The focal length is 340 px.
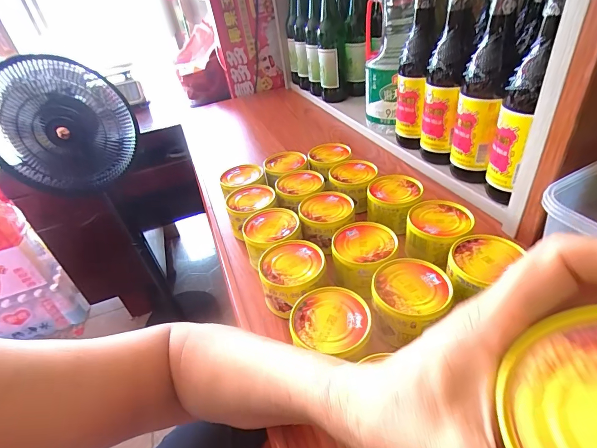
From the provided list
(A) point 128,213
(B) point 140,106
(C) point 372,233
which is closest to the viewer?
(C) point 372,233

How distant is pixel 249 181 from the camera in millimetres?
516

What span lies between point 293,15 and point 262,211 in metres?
0.984

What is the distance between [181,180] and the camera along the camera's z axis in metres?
1.228

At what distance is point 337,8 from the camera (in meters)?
0.933

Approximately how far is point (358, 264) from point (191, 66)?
1.393m

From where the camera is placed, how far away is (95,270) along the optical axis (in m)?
1.435

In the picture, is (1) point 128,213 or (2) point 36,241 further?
(2) point 36,241

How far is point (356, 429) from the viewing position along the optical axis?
5.86 inches

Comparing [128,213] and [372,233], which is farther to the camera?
[128,213]

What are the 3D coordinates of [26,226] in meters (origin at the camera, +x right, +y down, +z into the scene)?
(-1.282, 0.014, 1.600)

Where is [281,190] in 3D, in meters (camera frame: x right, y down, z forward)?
(-0.025, -0.048, 0.491)

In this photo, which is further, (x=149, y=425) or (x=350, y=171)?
(x=350, y=171)

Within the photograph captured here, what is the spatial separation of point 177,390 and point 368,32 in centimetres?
67.2

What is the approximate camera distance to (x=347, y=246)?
0.378 m

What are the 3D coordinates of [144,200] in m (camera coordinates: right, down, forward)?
(-0.603, -0.091, 1.325)

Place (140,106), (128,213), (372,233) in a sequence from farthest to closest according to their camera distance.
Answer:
(140,106) → (128,213) → (372,233)

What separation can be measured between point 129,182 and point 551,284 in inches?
50.41

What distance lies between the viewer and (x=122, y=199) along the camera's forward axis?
125.1 centimetres

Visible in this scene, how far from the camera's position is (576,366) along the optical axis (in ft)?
0.357

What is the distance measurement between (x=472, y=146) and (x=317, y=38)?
61.6cm

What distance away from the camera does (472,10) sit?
441mm

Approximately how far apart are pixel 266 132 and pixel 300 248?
0.975 meters
